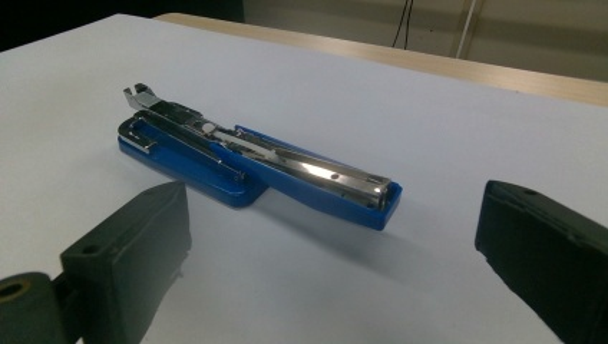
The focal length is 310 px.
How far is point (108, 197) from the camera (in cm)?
20.5
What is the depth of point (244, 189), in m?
0.19
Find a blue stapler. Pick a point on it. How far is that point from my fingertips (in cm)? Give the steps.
Where the fingertips would meet: pixel (328, 189), depth ≈ 11.2 cm
Blue stapler: pixel (231, 161), depth ≈ 18.9 cm
Forward = object depth − fingertip depth = 18.9 − 11.2 = 7.7 cm
Right of the fingertips ≈ -5.2 cm
Down from the fingertips ≈ -1.3 cm
Straight-line distance = √(forward² + right² + down²) = √(7.7² + (-5.2)² + (-1.3)²) = 9.4 cm
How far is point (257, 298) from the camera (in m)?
0.15
